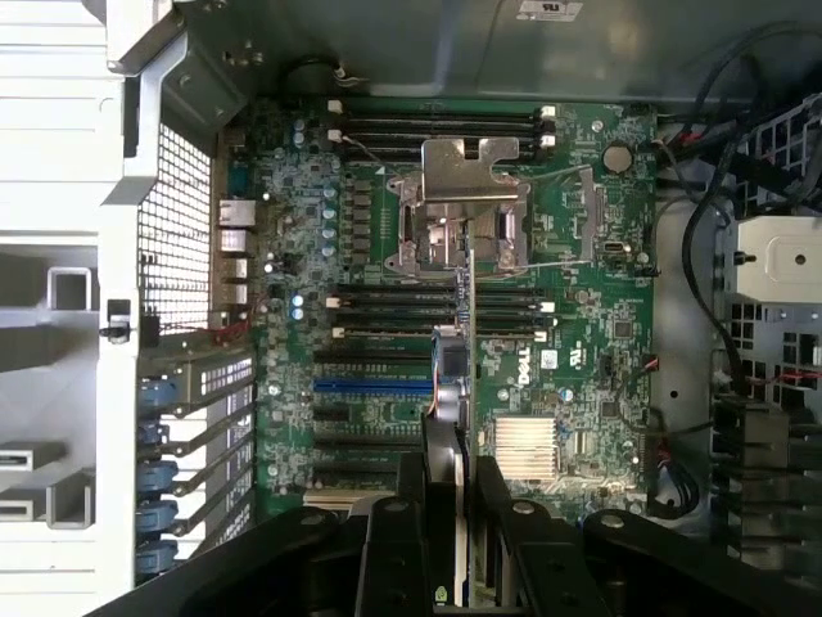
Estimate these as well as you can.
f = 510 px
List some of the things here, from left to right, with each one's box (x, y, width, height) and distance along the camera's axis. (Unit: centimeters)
green motherboard: [229, 98, 427, 423]; 36.0 cm
black cable: [276, 54, 67, 41]; 32.0 cm
silver heatsink: [494, 416, 62, 65]; 35.7 cm
black cable: [658, 104, 82, 22]; 36.2 cm
black cable: [674, 22, 148, 118]; 26.0 cm
black cable: [737, 195, 85, 25]; 31.3 cm
black cable: [786, 127, 36, 80]; 28.4 cm

